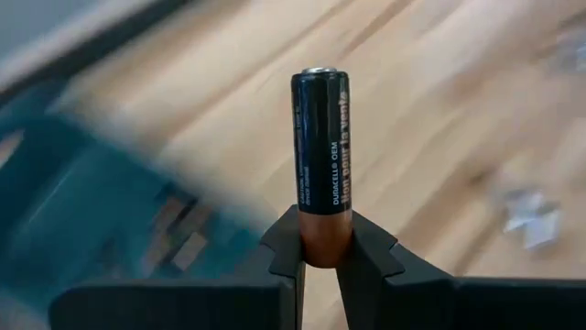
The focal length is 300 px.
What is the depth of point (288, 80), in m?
0.31
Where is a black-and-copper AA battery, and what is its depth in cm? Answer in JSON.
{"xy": [320, 88], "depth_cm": 7.2}
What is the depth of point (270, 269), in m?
0.06
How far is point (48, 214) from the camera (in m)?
0.24
